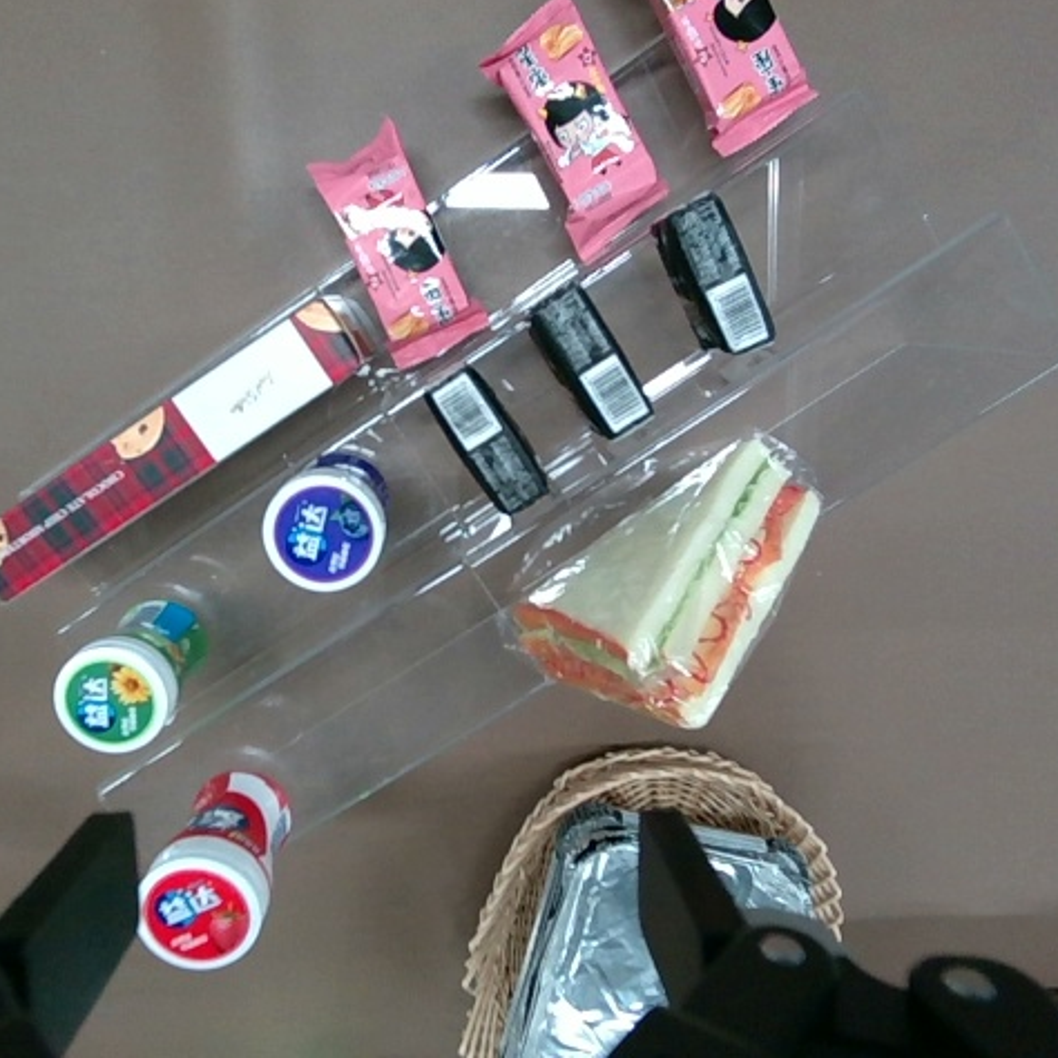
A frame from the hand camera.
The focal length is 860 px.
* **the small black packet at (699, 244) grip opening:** 0.034 meters.
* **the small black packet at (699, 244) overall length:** 0.071 meters.
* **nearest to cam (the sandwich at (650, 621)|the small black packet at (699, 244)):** The sandwich.
